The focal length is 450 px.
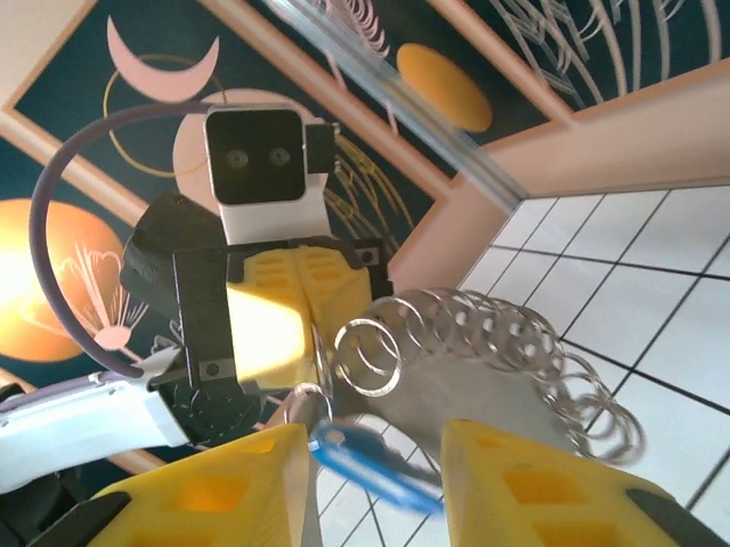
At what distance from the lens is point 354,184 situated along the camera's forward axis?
781 millimetres

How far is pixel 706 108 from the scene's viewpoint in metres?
0.391

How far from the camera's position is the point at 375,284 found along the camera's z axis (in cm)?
22.8

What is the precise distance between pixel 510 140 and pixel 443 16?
0.732 feet

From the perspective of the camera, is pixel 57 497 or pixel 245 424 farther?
pixel 57 497

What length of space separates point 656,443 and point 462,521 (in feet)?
1.057

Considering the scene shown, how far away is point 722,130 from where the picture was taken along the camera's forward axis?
39.9 cm

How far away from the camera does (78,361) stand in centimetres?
73.2

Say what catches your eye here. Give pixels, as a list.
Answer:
- blue-headed key [371, 462]

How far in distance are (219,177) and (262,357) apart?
0.308 feet

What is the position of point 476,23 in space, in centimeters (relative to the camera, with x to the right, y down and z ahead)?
(12.4, -28.5, 49.9)

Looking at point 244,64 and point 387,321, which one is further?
point 244,64

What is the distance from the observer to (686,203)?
446 mm

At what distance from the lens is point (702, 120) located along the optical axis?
15.96 inches

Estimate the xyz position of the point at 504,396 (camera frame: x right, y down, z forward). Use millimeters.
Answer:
(42, 35, 134)

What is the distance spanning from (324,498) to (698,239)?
595 mm

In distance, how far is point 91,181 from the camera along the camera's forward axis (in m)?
0.703

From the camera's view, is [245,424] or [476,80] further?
[476,80]
